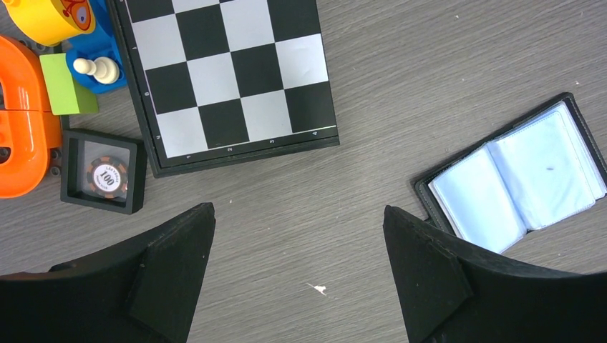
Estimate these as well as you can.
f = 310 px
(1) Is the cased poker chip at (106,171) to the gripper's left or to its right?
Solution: left
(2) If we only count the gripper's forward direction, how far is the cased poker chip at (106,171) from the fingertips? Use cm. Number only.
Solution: 10.6
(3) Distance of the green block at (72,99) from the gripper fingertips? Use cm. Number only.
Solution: 24.2
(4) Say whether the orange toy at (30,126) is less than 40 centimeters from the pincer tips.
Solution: Yes
